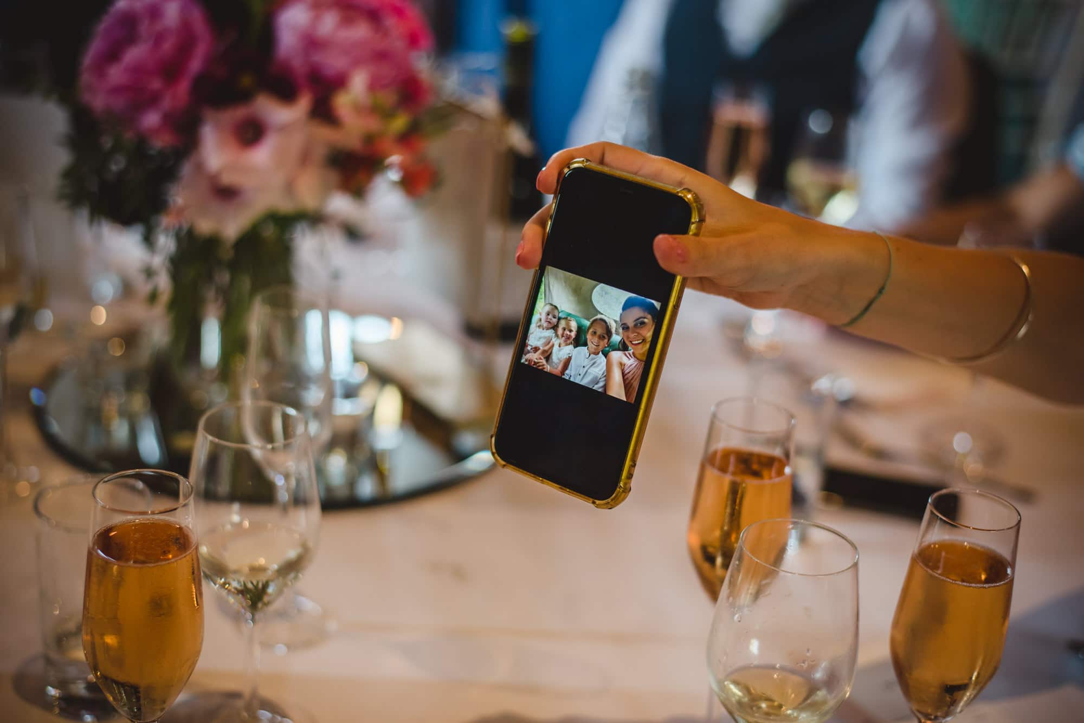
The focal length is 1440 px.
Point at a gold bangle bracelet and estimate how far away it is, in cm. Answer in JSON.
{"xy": [1013, 329], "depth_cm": 78.1}
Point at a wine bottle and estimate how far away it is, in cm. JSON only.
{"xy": [520, 117], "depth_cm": 119.0}
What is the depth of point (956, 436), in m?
1.048
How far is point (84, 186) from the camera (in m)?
0.883
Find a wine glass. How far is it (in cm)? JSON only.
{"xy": [307, 393], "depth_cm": 82.7}
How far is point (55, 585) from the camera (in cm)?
68.7
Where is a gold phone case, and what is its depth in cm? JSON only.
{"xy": [655, 366], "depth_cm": 59.7}
